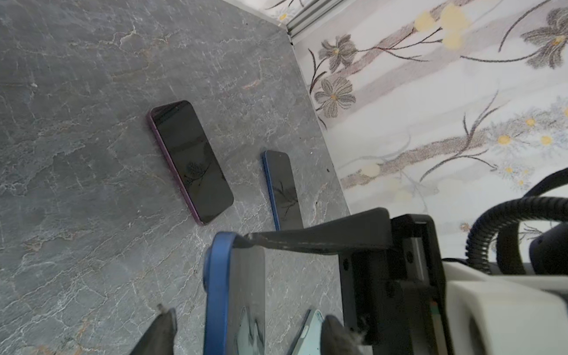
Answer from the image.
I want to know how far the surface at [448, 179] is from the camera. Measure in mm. 709 millimeters
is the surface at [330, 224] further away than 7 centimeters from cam yes
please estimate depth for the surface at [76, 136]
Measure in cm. 25.1 centimeters
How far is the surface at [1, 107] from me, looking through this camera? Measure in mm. 207 millimeters
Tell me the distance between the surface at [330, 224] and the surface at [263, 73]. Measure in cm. 47.2 centimeters
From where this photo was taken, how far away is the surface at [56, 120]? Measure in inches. 9.4 inches
